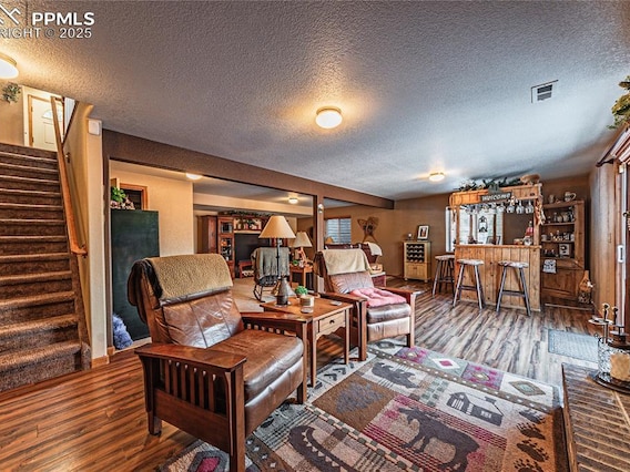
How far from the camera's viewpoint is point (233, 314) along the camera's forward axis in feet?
7.12

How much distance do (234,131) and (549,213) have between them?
6.10 meters

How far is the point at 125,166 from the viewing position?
4.31m

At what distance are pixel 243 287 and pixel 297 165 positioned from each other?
148 inches

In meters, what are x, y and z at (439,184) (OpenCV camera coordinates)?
(2.66, -1.10, 5.88)

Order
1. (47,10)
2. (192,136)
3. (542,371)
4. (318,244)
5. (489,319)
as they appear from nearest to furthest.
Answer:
(47,10)
(542,371)
(192,136)
(489,319)
(318,244)

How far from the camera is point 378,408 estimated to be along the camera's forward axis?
1.92 metres

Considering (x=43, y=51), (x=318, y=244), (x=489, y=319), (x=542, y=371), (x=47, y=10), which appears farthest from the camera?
(x=318, y=244)

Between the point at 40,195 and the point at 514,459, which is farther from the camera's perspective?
the point at 40,195

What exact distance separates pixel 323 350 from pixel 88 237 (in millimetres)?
2588

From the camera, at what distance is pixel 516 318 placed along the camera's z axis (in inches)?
160

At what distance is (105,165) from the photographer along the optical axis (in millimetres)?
2741

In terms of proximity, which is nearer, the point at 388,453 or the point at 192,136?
the point at 388,453

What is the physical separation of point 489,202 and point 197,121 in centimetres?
469

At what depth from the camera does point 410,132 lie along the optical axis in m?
2.99

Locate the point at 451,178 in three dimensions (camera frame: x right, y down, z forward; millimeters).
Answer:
(2641, -1105, 5314)

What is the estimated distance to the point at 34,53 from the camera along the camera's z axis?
5.56 feet

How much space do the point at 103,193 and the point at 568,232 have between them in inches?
291

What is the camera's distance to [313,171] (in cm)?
467

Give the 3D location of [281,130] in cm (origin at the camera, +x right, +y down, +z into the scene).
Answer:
(-36, -113, 290)

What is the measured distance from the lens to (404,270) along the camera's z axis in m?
7.86

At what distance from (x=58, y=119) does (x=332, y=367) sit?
5.46 m
